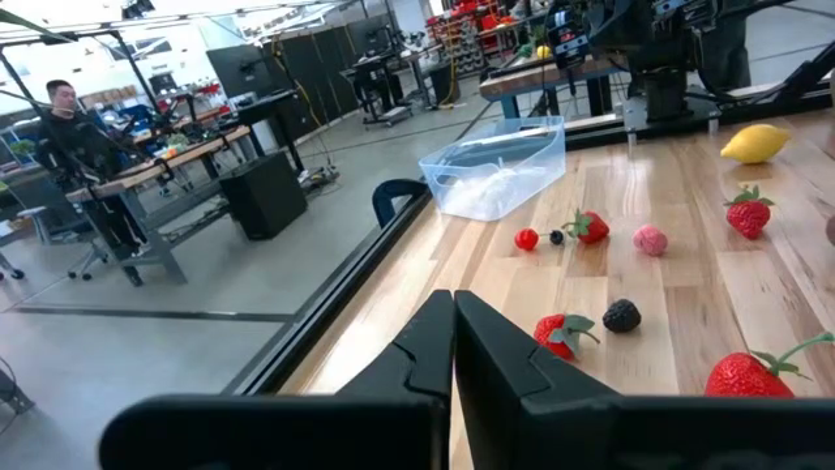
* **left/right shift for the strawberry seen at (749, 213):** Right by 10.8 inches
* **the dark berry seen at (621, 319) lateral position vs fingertips:** Right by 5.4 inches
* **camera depth of the dark berry seen at (621, 319):** 12.2 inches
